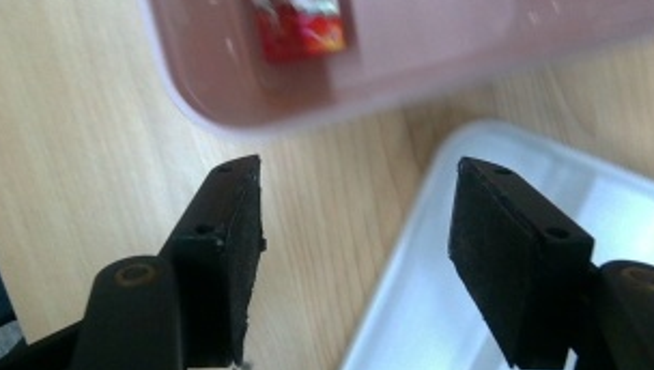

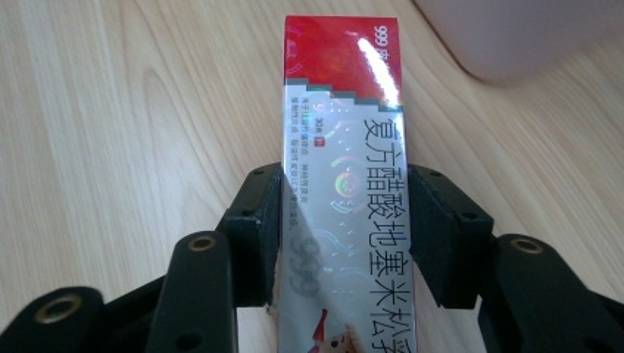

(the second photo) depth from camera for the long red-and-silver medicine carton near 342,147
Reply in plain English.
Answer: From the lens, the long red-and-silver medicine carton near 342,147 is about 9.6 centimetres away.
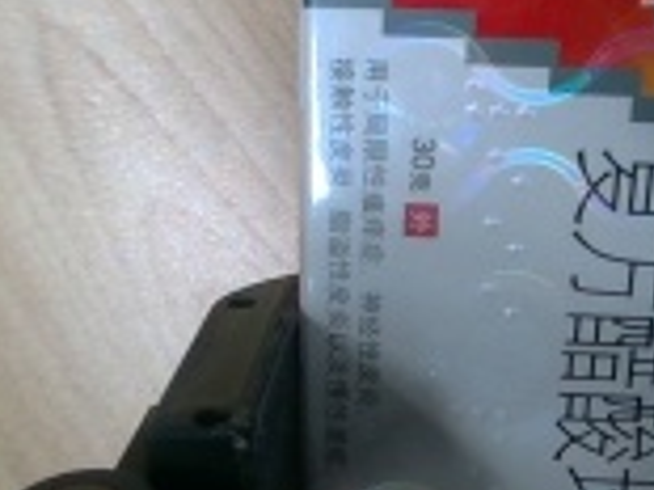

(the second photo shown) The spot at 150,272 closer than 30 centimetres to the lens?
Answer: Yes
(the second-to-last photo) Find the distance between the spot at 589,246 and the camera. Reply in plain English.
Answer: The estimated depth of the spot at 589,246 from the camera is 12.9 centimetres.
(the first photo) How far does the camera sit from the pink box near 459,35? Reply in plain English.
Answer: The pink box near 459,35 is at a depth of 24.9 centimetres.
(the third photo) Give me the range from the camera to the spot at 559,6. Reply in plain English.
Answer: The spot at 559,6 lies at roughly 7.9 centimetres from the camera.
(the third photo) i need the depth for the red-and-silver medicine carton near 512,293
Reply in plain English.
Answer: The camera sees the red-and-silver medicine carton near 512,293 at a depth of 8.4 centimetres.
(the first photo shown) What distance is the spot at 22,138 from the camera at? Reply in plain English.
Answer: The spot at 22,138 is at a depth of 25.6 centimetres.
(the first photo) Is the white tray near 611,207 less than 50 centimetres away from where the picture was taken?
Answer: Yes
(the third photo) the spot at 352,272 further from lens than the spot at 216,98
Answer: No
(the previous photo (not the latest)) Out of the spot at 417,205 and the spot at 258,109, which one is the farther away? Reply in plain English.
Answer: Between the spot at 417,205 and the spot at 258,109, the one lying at greater depth is the spot at 258,109.
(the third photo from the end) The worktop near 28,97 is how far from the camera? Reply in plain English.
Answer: The worktop near 28,97 sits 25.1 centimetres from the camera.
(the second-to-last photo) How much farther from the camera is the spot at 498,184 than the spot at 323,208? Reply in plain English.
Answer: With the spot at 323,208 set to zero depth, the spot at 498,184 sits at 4.1 centimetres.
